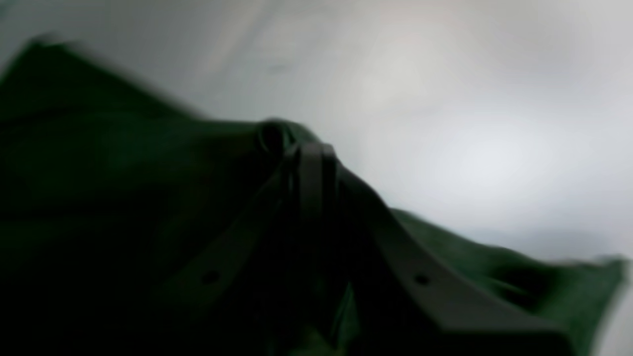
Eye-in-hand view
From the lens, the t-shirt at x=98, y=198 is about 13.8 centimetres away.
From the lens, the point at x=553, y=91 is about 22.3 centimetres away.
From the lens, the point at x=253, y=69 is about 16.9 centimetres away.
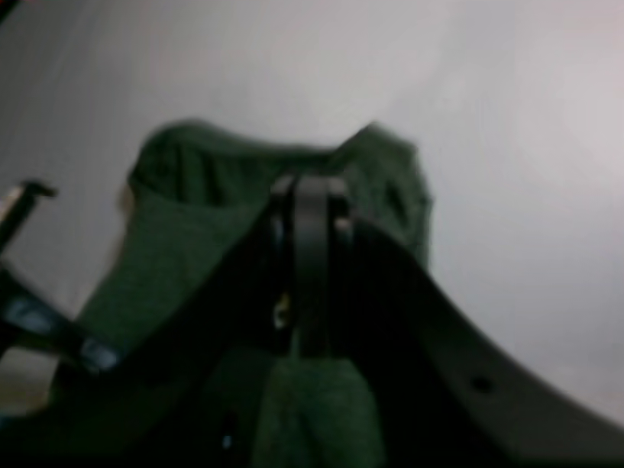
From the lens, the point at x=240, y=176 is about 27.9 centimetres away.
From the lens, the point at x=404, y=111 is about 27.1 centimetres away.
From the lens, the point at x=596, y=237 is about 20.6 centimetres away.
